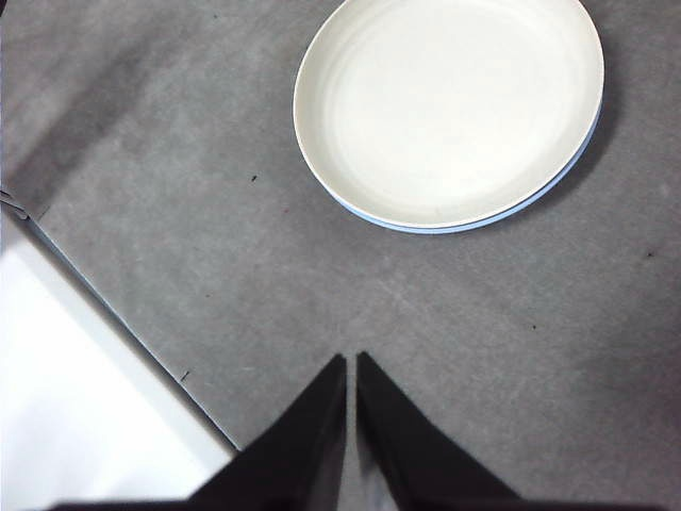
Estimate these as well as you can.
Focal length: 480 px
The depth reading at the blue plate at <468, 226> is 300mm.
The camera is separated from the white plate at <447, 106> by 341mm.
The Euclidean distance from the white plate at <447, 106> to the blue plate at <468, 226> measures 96mm.
